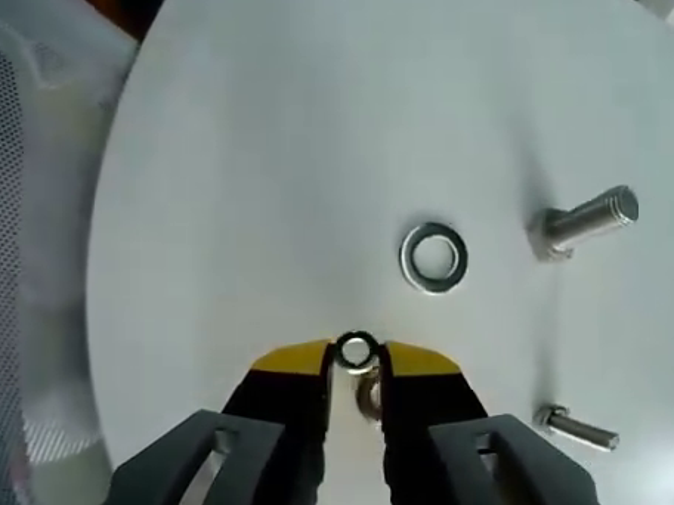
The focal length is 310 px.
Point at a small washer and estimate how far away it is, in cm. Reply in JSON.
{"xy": [430, 285], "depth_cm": 14.6}
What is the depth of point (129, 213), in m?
0.153
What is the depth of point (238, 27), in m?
0.199
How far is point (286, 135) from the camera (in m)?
0.169
